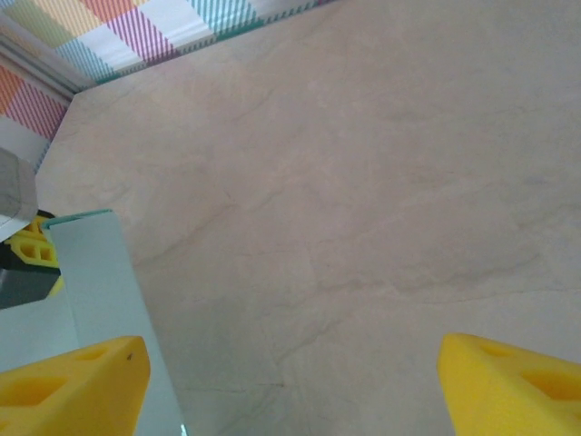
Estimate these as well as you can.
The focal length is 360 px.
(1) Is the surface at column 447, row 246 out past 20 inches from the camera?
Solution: No
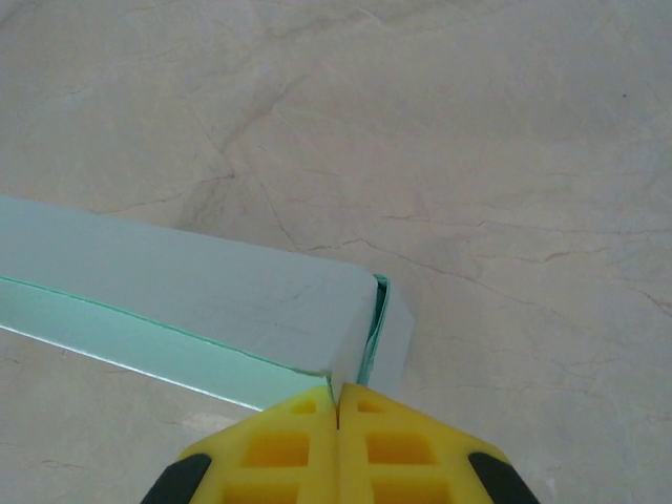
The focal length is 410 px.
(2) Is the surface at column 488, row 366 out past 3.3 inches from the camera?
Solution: Yes
